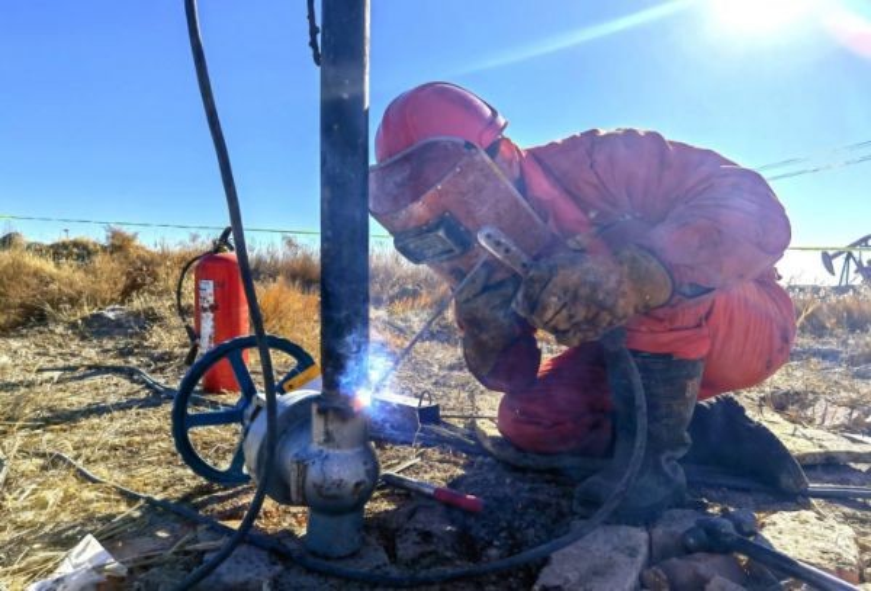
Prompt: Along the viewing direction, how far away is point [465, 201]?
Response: ~1.50 m

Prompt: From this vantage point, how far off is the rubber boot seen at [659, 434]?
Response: ~1.67 m

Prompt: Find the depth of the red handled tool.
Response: ~1.69 m

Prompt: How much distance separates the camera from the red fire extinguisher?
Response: ~2.81 m

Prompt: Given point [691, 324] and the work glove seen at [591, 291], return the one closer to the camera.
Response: the work glove seen at [591, 291]

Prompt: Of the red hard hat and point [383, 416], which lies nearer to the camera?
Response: the red hard hat

